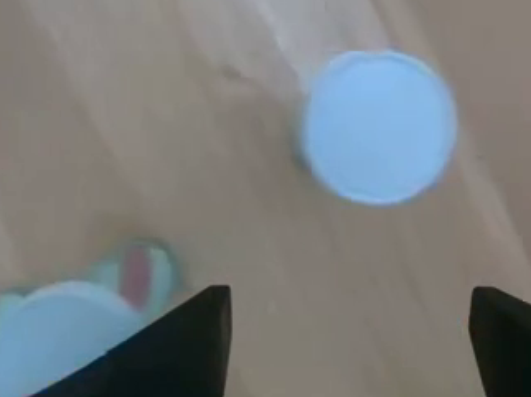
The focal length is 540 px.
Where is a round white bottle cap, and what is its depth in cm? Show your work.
Location: (380, 127)
Edge pixels: (377, 51), (377, 205)
Size in the image = 205 − 51 = 154 px
Physical size ≈ 2.5 cm
Depth = focal length × physical size ÷ size in the image = 540 × 2.5 ÷ 154 = 8.8 cm
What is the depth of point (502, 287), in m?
0.17
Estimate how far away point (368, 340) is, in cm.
16.4
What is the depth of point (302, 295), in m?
0.16
